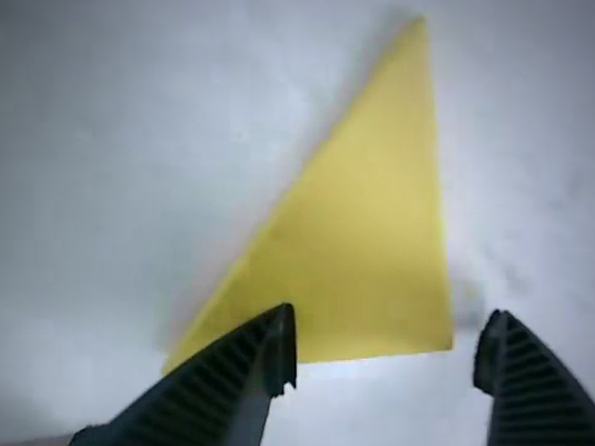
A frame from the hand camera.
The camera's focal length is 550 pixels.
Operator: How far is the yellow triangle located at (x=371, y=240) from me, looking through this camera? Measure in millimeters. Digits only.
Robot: 117
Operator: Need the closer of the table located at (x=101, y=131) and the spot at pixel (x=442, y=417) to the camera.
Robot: table located at (x=101, y=131)
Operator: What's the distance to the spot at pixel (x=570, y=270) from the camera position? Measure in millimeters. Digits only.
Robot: 115
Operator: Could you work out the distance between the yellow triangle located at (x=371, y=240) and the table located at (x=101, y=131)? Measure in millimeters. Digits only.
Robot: 59
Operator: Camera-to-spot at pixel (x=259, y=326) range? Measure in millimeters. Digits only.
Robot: 116
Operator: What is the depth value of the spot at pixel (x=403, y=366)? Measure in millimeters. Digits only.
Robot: 131
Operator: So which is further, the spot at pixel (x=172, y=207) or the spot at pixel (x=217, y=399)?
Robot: spot at pixel (x=172, y=207)
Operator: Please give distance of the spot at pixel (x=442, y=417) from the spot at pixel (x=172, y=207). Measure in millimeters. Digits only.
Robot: 83
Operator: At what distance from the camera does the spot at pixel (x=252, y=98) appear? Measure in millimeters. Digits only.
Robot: 106
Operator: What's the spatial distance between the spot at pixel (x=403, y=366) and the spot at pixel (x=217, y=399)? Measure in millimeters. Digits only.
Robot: 53
